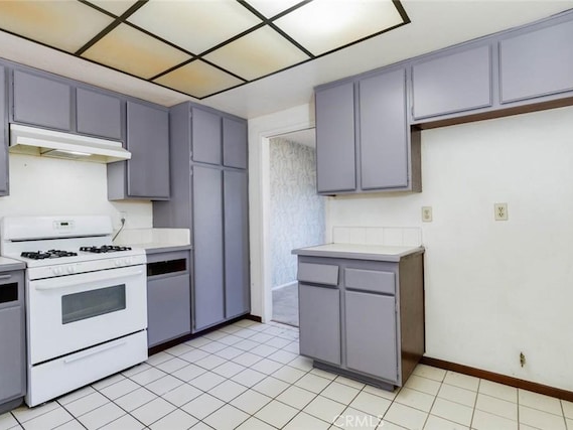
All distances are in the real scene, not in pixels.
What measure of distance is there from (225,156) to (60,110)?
1.48m

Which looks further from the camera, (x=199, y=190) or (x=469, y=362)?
(x=199, y=190)

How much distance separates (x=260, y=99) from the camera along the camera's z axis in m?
3.06

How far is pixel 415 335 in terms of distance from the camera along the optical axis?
2.38m

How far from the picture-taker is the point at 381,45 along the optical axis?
2157 mm

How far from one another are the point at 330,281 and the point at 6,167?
2.42 meters

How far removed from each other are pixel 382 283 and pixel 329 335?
0.60m

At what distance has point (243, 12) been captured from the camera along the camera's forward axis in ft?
5.76

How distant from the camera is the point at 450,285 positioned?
8.11 ft

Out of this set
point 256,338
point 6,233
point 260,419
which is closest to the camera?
point 260,419

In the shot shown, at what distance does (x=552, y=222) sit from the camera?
2.10 meters

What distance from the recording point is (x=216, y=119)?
10.9 feet

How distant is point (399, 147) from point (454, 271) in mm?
1027

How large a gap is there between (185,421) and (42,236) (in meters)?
1.74

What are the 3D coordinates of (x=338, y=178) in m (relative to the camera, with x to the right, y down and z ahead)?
(0.44, -0.30, 2.68)

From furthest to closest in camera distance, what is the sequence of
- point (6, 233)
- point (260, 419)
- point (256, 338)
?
point (256, 338), point (6, 233), point (260, 419)

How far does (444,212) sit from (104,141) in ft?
9.32

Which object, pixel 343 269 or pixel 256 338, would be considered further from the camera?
pixel 256 338

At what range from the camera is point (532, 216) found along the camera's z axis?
217 centimetres

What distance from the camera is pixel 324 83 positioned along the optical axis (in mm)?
2736

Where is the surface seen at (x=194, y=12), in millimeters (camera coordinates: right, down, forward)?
(-505, -1113, 1739)

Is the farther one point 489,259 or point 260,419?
point 489,259

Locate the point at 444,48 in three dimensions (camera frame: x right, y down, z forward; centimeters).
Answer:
(108, -114, 222)
